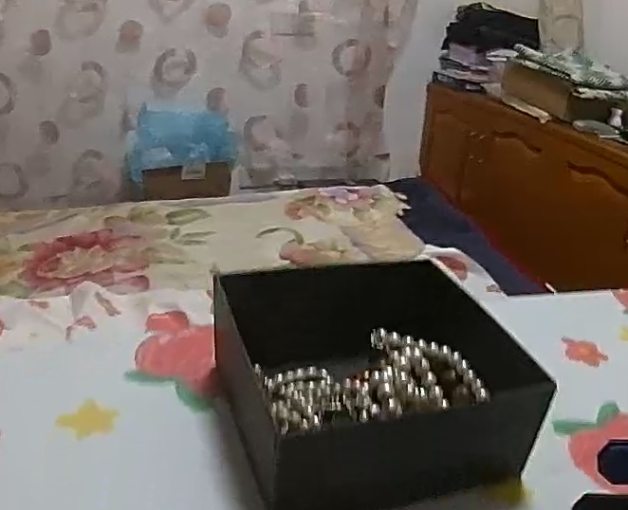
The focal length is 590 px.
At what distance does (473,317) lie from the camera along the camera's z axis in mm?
299

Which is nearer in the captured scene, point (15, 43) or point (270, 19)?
point (15, 43)

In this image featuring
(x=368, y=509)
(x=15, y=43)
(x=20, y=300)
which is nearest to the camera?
(x=368, y=509)

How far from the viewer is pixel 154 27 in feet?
6.215

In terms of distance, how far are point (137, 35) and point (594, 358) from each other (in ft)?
6.266

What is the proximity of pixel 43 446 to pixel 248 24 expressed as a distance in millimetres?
1986

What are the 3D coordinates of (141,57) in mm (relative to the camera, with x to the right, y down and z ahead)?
(-587, -720, 1922)

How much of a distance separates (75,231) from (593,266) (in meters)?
1.386

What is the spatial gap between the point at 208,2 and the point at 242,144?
55.7 cm

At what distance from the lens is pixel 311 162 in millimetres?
2247

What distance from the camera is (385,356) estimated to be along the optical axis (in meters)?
0.313

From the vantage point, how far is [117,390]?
30.0 cm

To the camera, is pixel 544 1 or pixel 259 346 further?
pixel 544 1

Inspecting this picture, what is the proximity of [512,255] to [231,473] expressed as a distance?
184.4 cm

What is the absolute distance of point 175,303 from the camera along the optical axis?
2.833 feet

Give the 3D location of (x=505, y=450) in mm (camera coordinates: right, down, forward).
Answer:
(88, 85, 243)

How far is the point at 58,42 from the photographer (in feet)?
5.820

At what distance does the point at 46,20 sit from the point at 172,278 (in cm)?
126.2

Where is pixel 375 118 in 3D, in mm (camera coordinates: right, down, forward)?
(237, -539, 2241)

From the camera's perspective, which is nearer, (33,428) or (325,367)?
(33,428)

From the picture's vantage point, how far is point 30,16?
1699 millimetres

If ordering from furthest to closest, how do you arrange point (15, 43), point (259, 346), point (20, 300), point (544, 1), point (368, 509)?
point (544, 1)
point (15, 43)
point (20, 300)
point (259, 346)
point (368, 509)

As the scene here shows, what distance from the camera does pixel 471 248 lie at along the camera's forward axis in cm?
126.8
